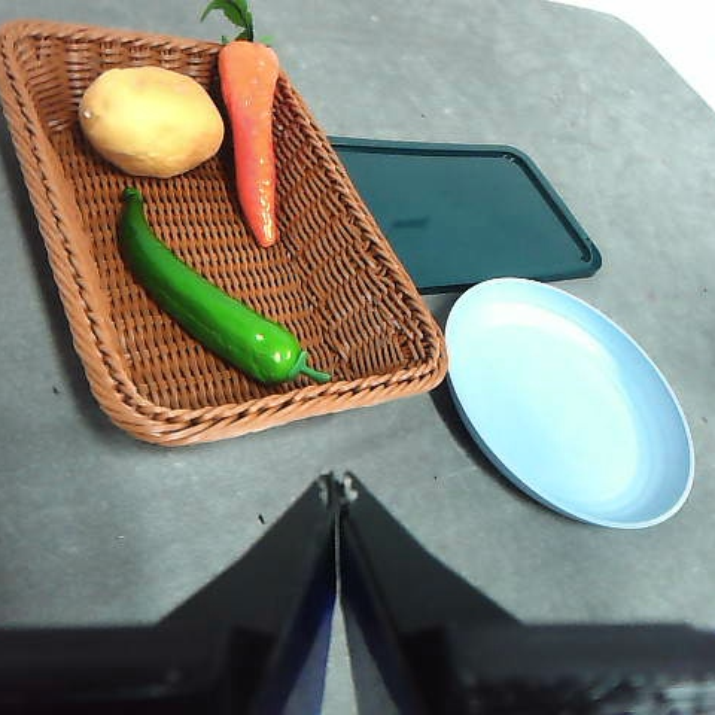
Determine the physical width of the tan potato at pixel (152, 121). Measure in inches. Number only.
3.4
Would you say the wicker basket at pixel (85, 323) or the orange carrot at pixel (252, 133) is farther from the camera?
orange carrot
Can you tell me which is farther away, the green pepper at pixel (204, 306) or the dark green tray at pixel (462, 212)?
dark green tray
